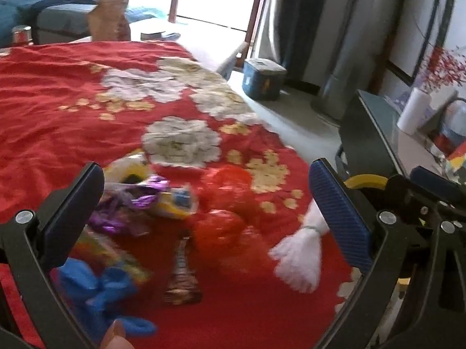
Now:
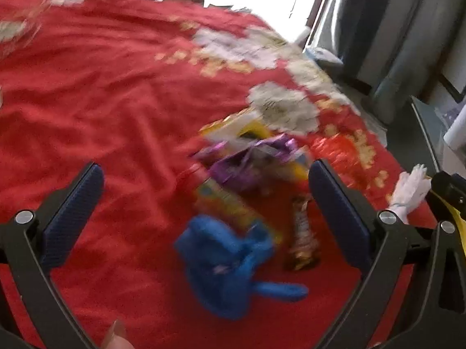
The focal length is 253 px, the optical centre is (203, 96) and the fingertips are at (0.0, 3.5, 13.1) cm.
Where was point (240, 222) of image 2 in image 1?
[107, 263]
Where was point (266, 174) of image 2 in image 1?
[140, 215]
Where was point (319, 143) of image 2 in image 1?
[210, 175]
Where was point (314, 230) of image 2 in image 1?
[193, 268]
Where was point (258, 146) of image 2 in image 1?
[125, 190]
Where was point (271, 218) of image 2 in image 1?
[143, 257]
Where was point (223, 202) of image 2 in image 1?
[92, 245]
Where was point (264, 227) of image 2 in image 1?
[124, 268]
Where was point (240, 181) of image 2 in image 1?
[111, 225]
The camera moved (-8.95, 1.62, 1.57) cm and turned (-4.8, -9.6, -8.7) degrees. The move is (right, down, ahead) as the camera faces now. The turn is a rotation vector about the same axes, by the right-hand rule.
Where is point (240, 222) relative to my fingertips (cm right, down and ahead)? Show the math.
In image 1: (107, 263)
Lens distortion: too large to triangulate
Depth by eye ≈ 15.9 cm
Right of the camera ≈ 2.6 cm
Down from the camera ≈ 8.7 cm
From the fingertips = (right, down, depth) - fingertips = (2.6, 8.7, 15.9) - (0.0, 3.5, 13.1) = (2.6, 5.2, 2.8) cm
If I closed now, would that point be between the fingertips? no
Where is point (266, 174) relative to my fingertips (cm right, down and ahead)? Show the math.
In image 1: (140, 215)
Lens distortion: too large to triangulate
Depth by eye ≈ 20.4 cm
Right of the camera ≈ 5.4 cm
Down from the camera ≈ 6.6 cm
From the fingertips = (right, down, depth) - fingertips = (5.4, 6.6, 20.4) - (0.0, 3.5, 13.1) = (5.4, 3.1, 7.3) cm
If I closed now, would that point be between the fingertips? no
